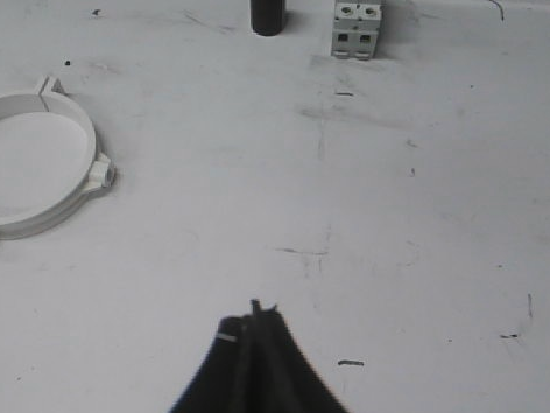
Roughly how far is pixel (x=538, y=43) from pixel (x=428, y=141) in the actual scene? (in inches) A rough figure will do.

Estimated: 6 in.

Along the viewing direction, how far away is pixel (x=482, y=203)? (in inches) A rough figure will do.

Somewhere near 16 in.

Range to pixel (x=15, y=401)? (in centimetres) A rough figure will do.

34 cm.

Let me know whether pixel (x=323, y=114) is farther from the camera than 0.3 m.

Yes.

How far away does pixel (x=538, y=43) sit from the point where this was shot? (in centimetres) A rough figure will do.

About 49 cm.

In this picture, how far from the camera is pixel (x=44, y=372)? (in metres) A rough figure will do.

It's 0.35 m away.

